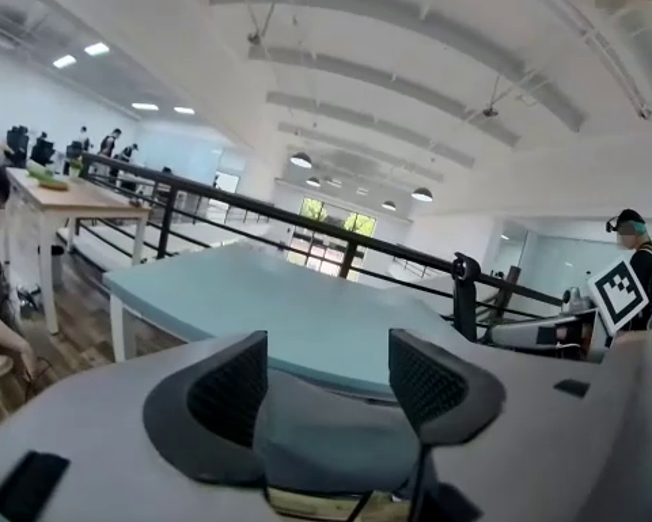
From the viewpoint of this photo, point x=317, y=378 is 40 centimetres away.
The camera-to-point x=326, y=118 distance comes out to 431 centimetres.
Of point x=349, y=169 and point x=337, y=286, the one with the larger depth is point x=349, y=169.
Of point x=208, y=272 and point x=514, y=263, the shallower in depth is point x=208, y=272.
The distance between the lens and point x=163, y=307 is 39 centimetres.
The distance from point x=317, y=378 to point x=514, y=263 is 573 centimetres.
